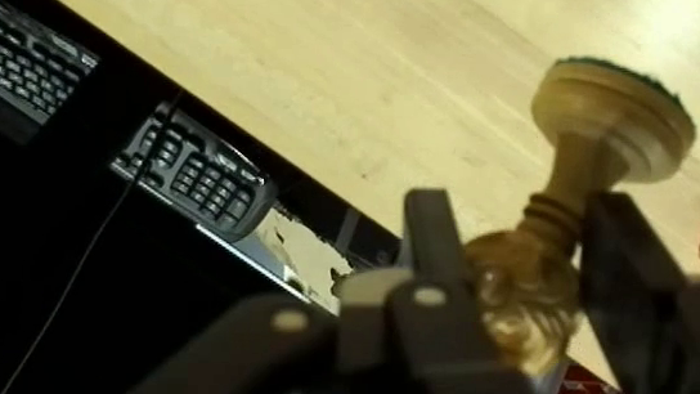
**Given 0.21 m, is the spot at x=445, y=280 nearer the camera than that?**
yes

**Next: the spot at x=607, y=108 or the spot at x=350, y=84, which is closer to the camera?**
Between the spot at x=607, y=108 and the spot at x=350, y=84, the one more in the foreground is the spot at x=607, y=108.

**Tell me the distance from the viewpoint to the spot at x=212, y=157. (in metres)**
The estimated depth of the spot at x=212, y=157 from the camera is 0.909 m.

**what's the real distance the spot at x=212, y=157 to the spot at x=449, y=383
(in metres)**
The estimated distance from the spot at x=449, y=383 to the spot at x=212, y=157 is 0.824 m.

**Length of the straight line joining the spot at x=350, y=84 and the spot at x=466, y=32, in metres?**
Straight-line distance, the spot at x=350, y=84 to the spot at x=466, y=32: 0.055 m.

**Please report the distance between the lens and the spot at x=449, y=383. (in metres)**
The estimated depth of the spot at x=449, y=383 from the camera is 0.100 m.

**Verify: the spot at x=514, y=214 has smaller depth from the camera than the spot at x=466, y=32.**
no

